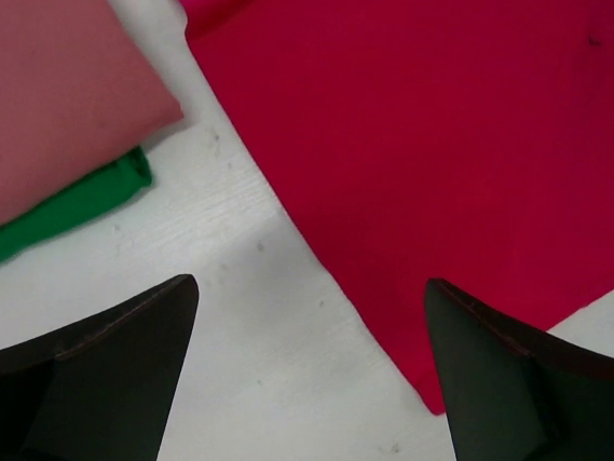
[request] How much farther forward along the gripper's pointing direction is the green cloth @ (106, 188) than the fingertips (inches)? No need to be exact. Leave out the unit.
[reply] 5
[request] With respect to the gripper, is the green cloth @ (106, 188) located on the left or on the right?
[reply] left
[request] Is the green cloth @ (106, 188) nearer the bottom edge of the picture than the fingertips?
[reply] no
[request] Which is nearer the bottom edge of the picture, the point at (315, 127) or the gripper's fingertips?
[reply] the gripper's fingertips
